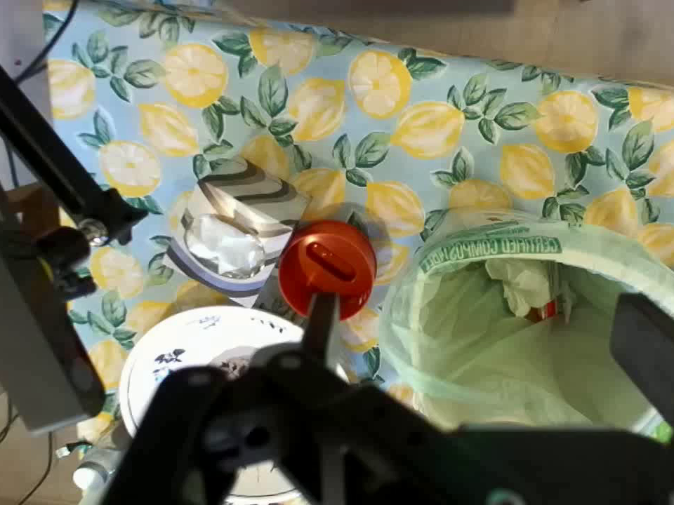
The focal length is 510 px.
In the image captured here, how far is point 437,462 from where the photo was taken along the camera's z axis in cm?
7.7

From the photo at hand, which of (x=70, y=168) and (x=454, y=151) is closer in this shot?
(x=70, y=168)

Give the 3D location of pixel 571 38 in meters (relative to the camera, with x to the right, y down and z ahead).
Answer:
(0.584, -0.533, 1.240)

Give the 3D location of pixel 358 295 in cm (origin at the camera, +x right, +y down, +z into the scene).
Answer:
(2.9, 5.8, 69.0)

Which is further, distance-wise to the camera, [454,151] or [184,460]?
[454,151]

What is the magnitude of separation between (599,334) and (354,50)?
17.29 inches

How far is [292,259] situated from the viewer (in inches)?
26.88

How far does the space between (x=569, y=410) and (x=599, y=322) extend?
14.1 centimetres

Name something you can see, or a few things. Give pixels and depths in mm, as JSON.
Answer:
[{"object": "round red cap", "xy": [326, 265], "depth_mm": 700}]

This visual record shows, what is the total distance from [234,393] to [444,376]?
0.404 m

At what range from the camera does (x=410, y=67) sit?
0.602m

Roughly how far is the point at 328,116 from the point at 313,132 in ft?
0.089

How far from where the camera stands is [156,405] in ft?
0.340

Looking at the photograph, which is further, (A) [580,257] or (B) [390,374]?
(B) [390,374]

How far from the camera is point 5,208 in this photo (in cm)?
29.1

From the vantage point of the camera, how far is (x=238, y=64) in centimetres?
63.1

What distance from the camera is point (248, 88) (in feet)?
2.099

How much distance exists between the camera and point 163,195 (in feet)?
2.318
